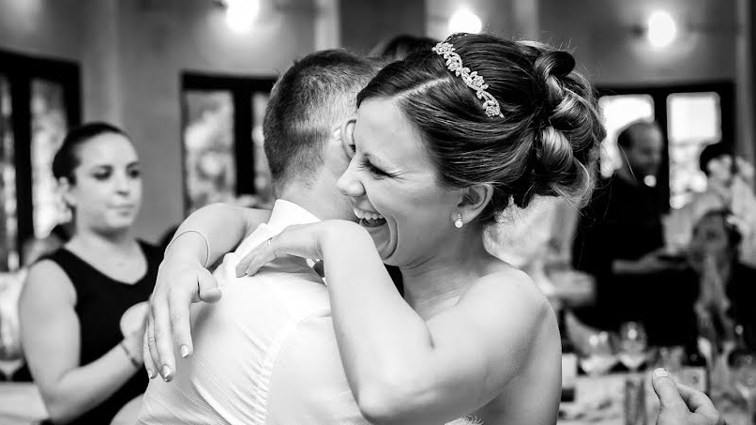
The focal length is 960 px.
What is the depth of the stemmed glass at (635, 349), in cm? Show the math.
Endpoints: (633, 321), (631, 371)
Real span ≈ 16.0 cm
Span in pixels = √((633 - 631)² + (371 - 321)²) = 50 px
Distance = focal length × real span / span in pixels = 960 × 16.0 / 50 = 307.2 cm
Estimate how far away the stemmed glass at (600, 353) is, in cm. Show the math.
Endpoints: (597, 331), (597, 375)
Real span ≈ 14.3 cm
Span in pixels = 375 - 331 = 44 px
Distance = focal length × real span / span in pixels = 960 × 14.3 / 44 = 312.0 cm
